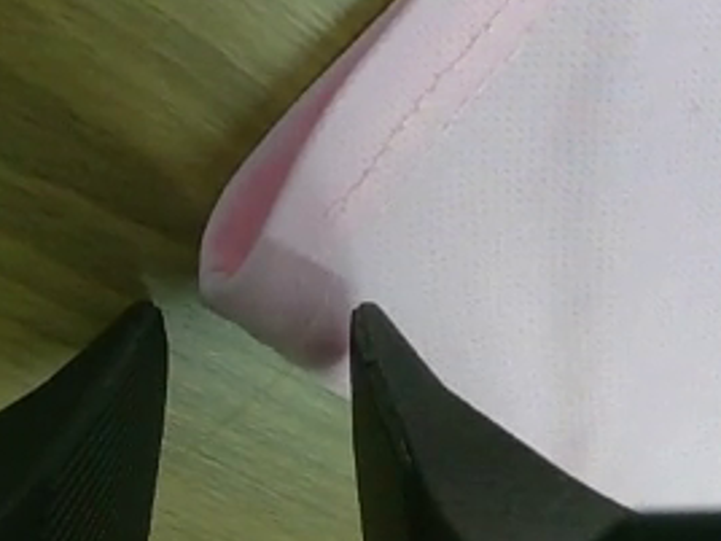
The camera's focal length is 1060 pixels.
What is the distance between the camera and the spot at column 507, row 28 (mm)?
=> 148 millimetres
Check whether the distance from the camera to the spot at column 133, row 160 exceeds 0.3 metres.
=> nope
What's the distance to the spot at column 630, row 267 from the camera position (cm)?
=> 17.6 centimetres
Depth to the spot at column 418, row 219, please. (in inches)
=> 6.2 inches
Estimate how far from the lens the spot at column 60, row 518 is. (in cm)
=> 8.6 centimetres
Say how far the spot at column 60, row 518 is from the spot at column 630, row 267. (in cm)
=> 11.5 centimetres
